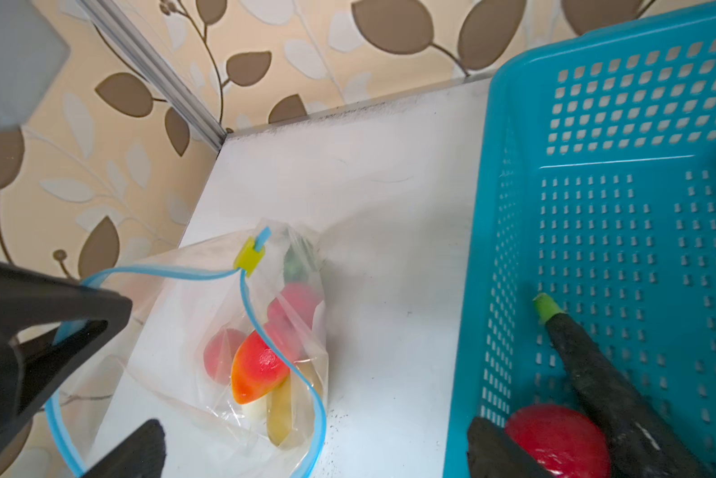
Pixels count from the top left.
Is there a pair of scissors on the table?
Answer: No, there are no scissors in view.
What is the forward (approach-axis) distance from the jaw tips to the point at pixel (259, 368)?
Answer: around 14.4cm
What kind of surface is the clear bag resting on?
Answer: A white tabletop
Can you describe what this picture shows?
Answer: A clear zip bag holding colourful fruit-like items sits on a white surface beside a teal plastic basket with a long dark vegetable and a round red item in it, with leaf-patterned wallpaper behind.
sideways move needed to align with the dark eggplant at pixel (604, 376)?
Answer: right: 20.3cm
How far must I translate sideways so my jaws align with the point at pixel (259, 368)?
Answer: left: 4.9cm
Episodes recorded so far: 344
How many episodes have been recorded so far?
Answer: 344 episodes
